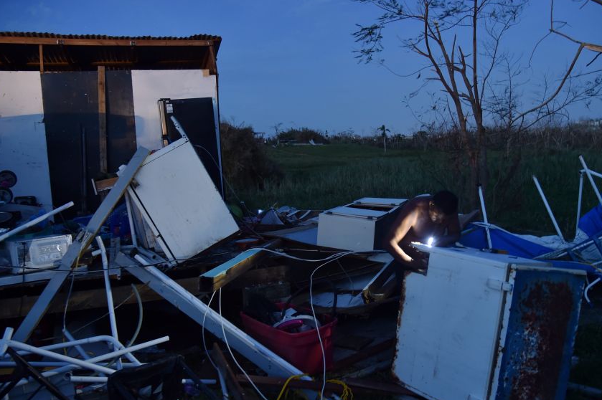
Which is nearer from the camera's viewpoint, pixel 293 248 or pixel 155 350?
pixel 155 350

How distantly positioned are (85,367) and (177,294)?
130cm

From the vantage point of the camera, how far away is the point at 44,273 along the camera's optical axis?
478cm

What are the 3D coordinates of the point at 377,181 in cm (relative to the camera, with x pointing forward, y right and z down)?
(1332, 216, -53)

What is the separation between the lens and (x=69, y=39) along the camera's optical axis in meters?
8.93

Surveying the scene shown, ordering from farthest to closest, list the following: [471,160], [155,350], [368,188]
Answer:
[368,188], [471,160], [155,350]

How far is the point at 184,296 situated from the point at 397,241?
2139 millimetres

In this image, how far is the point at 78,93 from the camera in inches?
359

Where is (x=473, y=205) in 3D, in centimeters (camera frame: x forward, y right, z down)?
(873, 323, 10)

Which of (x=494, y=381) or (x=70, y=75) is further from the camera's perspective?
(x=70, y=75)

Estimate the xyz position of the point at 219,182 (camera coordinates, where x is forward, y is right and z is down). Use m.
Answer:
(9.33, -1.57, -0.34)

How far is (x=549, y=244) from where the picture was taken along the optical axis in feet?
20.1

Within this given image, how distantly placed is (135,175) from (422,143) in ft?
22.6

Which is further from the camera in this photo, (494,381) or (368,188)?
(368,188)

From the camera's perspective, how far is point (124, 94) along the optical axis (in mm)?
9276

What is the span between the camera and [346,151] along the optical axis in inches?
1182

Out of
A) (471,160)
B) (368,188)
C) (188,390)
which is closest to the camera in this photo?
(188,390)

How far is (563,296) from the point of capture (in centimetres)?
318

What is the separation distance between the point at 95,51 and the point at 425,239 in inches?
318

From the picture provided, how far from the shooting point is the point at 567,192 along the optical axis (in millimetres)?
10814

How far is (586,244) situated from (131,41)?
821cm

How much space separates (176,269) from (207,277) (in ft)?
3.58

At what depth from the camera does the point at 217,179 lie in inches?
366
